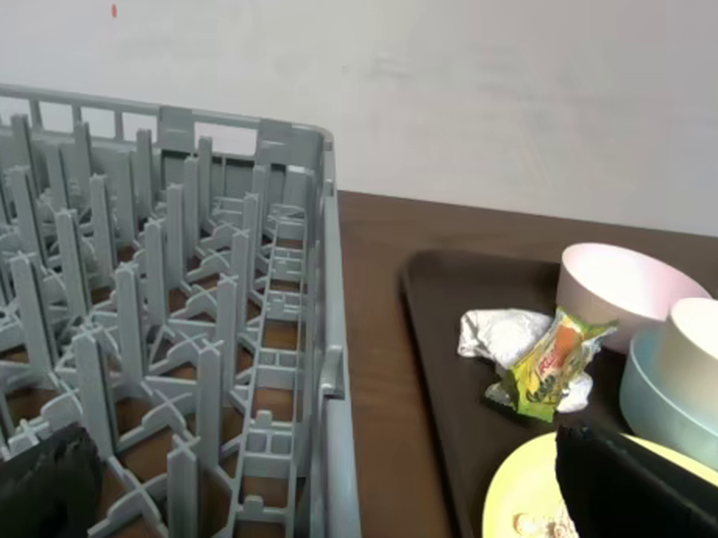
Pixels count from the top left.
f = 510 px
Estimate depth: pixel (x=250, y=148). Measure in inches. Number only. 19.6
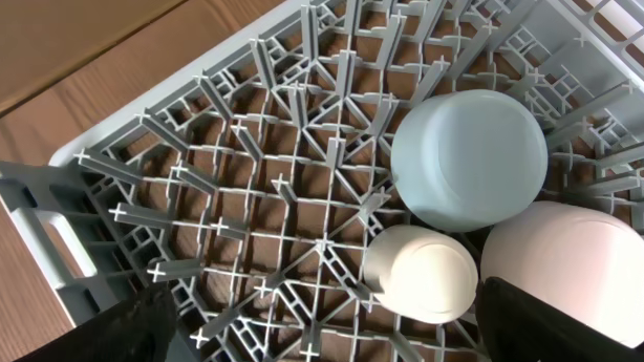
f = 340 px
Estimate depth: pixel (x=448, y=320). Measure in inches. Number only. 8.7
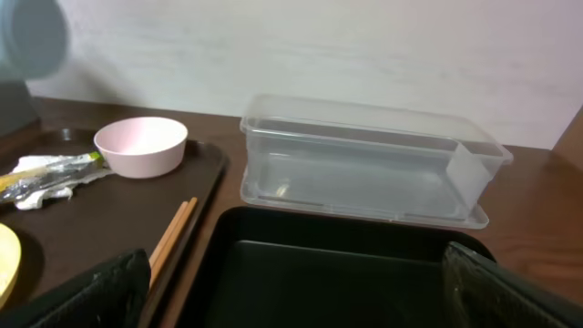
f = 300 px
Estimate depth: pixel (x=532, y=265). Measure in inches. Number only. 12.7
